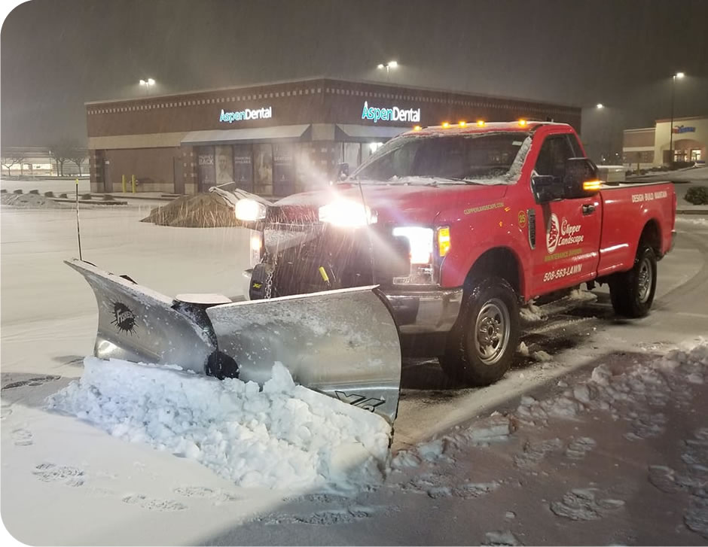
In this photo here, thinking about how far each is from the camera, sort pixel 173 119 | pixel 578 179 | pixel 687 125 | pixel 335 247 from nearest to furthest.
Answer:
pixel 335 247 → pixel 578 179 → pixel 173 119 → pixel 687 125

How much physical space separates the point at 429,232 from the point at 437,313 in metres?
0.57

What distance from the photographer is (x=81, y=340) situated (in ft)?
21.0

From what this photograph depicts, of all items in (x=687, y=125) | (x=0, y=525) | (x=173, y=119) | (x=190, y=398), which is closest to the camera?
(x=0, y=525)

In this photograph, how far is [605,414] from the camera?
4.48 m

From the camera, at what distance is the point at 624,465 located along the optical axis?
12.2 feet

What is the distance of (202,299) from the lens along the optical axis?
4.21 metres

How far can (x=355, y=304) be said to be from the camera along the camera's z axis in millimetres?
3865

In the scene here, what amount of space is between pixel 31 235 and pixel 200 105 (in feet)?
72.8

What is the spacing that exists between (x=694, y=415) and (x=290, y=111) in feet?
94.9

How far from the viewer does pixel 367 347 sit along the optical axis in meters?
4.02

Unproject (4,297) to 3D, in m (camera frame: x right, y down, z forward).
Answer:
(-4.43, 0.31, 8.38)

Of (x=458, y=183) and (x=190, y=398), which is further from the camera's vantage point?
(x=458, y=183)

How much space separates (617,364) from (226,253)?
27.0 ft

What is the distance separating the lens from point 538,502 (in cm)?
332

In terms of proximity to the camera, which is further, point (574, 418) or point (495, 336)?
point (495, 336)

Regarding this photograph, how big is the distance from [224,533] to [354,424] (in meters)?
1.10

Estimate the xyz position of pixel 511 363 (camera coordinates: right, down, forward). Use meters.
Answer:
(1.39, 0.79, 5.79)

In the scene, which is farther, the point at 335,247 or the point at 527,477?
the point at 335,247

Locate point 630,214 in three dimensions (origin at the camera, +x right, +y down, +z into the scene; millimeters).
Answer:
(3039, -645, 7238)

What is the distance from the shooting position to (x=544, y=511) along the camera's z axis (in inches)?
127

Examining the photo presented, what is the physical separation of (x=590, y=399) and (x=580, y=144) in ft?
10.2

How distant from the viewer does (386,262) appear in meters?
4.71
